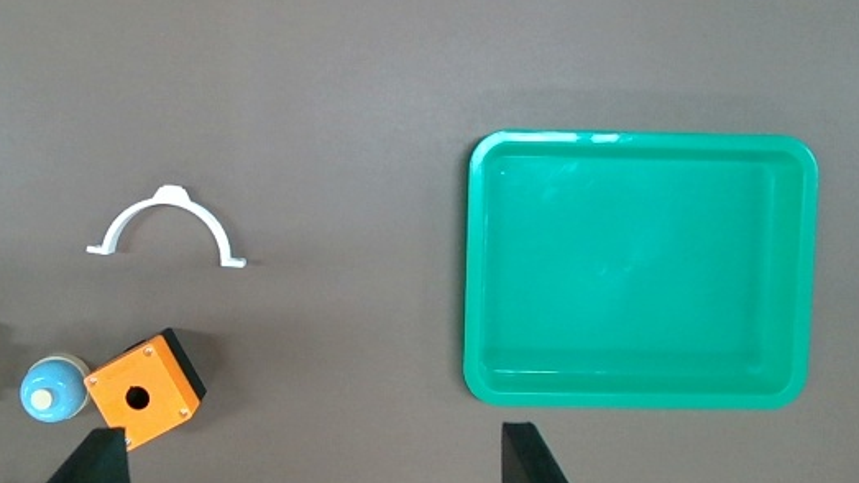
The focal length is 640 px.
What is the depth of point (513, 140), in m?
0.60
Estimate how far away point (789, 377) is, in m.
0.61
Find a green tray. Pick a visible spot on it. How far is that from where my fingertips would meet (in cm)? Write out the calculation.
Where the fingertips would meet: pixel (315, 436), depth ~ 16.4 cm
Green tray: pixel (639, 263), depth ~ 62.7 cm
Forward = object depth - fingertip depth = 62.7 - 16.4 = 46.3 cm
Right of the fingertips ~ 29.1 cm
Down from the fingertips ~ -0.1 cm
Distance = sqrt(forward**2 + right**2 + down**2) = sqrt(46.3**2 + 29.1**2 + (-0.1)**2) = 54.7 cm
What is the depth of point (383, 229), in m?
0.63
